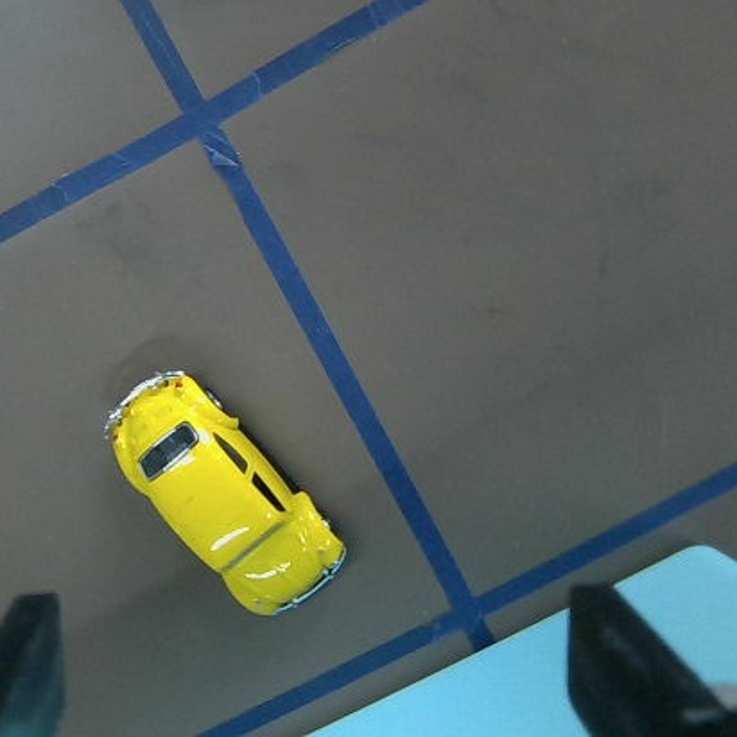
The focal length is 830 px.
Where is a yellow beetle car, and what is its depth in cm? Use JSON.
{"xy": [185, 454], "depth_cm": 31.5}
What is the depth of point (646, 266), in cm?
33.4
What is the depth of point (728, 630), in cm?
29.5
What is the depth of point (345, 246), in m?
0.333
